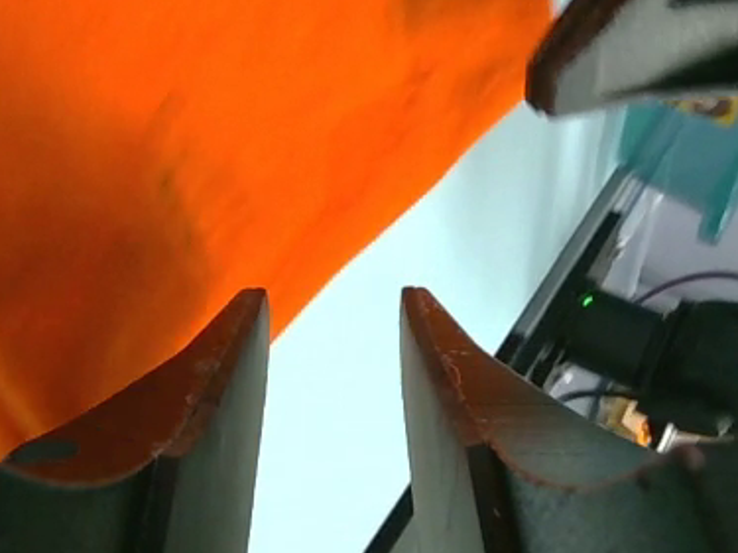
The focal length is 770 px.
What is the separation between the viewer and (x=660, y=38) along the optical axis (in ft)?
0.61

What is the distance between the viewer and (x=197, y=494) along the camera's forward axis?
87mm

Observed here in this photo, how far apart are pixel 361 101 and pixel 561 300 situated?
1.269ft

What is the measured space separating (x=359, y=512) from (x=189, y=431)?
0.29 metres

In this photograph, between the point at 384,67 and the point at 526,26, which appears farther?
the point at 526,26

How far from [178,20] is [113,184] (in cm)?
3.2

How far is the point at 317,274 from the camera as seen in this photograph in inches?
8.83

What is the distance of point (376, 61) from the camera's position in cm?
19.7

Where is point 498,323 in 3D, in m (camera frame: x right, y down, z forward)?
(0.073, 0.025, 0.450)

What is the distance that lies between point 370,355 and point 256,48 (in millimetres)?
163

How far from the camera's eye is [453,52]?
0.23 meters

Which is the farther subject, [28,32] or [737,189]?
[737,189]

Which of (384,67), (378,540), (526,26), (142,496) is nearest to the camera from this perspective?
(142,496)

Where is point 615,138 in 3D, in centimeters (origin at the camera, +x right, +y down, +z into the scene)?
(17.0, -9.7, 53.8)

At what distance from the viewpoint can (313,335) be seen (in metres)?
0.25

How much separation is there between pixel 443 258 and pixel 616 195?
13.13 inches

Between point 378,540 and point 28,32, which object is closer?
point 28,32

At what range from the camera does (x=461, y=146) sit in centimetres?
27.9

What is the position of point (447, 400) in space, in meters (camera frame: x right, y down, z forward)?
(0.010, 0.015, 0.098)

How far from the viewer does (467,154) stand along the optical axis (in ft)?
1.00

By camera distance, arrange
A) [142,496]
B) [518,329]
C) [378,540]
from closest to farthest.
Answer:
[142,496] → [378,540] → [518,329]

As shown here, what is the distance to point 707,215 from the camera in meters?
0.55

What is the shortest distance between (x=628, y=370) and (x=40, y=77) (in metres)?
0.49
